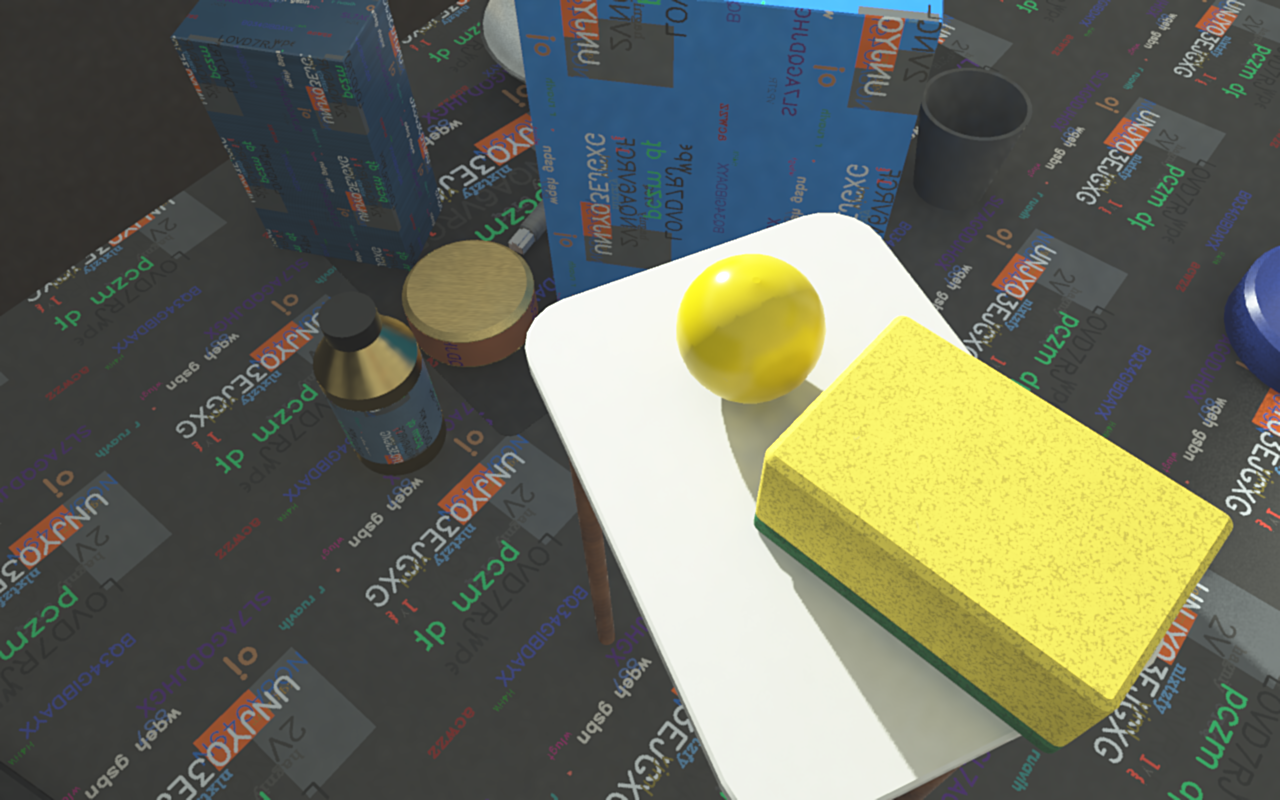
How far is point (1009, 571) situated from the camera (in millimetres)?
215

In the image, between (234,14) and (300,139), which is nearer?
(234,14)

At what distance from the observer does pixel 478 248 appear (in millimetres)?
637

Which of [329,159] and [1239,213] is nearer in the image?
[329,159]

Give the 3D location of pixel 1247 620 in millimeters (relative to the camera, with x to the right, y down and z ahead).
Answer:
(331, 120, 525)

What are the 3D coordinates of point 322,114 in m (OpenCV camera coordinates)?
(-0.186, -0.167, 0.564)

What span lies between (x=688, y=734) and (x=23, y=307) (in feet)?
1.751

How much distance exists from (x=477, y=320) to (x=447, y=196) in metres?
0.153

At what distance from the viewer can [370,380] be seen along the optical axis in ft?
1.677

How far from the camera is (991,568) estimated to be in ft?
0.708

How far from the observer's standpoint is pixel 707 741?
235 mm

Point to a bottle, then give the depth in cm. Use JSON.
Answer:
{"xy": [377, 386], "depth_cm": 51.4}

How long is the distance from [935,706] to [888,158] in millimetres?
319

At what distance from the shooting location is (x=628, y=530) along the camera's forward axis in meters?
0.266

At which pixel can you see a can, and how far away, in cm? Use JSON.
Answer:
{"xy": [470, 303], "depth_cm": 61.1}

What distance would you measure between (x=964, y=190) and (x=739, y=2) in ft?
1.009

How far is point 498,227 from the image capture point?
694 mm

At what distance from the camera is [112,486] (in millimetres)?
585

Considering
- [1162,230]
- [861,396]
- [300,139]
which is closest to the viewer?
[861,396]
